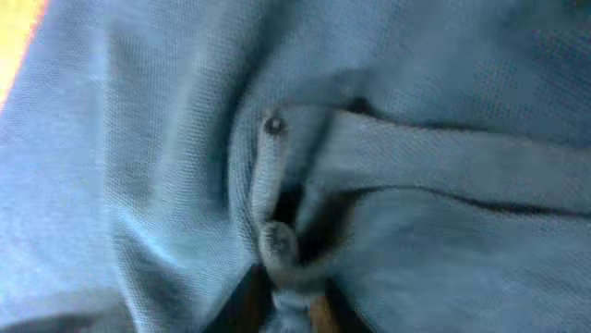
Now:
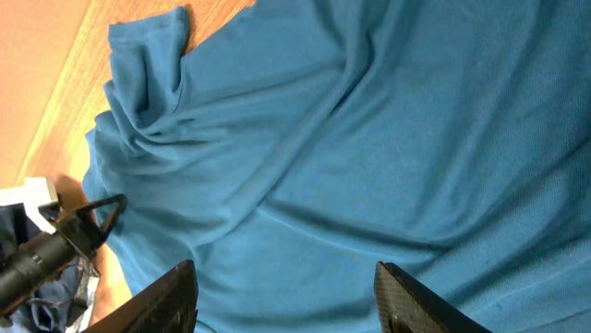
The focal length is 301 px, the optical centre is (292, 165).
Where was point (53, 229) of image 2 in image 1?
out of view
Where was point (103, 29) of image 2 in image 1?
out of view
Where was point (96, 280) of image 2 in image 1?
out of view
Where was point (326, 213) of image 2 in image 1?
out of view
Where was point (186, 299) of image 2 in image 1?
on the gripper
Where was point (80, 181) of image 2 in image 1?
out of view
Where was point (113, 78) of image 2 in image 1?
out of view
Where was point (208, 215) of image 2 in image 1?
out of view
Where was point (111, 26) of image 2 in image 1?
out of view
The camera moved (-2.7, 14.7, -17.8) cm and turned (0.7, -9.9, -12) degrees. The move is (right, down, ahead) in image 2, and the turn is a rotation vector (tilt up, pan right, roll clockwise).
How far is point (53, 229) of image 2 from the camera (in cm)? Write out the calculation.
In image 1: out of view, so can't triangulate
Depth ~ 39.1 cm
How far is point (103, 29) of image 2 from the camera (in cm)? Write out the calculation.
In image 1: out of view, so can't triangulate
Depth ~ 46.6 cm
